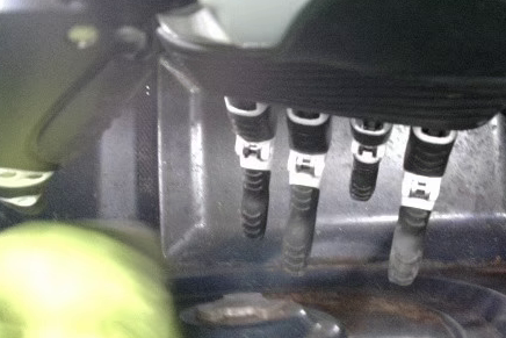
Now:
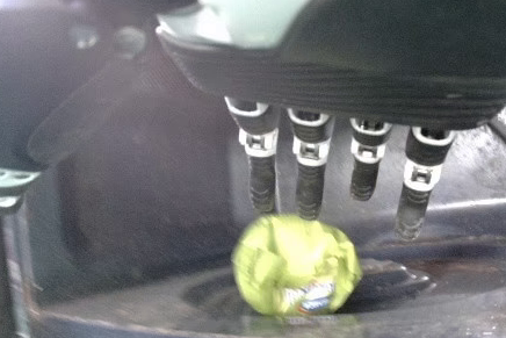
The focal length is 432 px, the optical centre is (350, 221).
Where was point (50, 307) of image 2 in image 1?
out of view
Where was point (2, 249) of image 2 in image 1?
out of view
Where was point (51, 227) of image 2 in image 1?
out of view
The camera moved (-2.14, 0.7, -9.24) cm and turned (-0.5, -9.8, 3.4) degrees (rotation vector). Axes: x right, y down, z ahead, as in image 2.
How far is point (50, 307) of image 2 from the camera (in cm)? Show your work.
In image 1: out of view, so can't triangulate
Estimated depth: about 21.0 cm
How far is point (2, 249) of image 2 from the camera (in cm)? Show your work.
In image 1: out of view, so can't triangulate
Estimated depth: about 20.3 cm
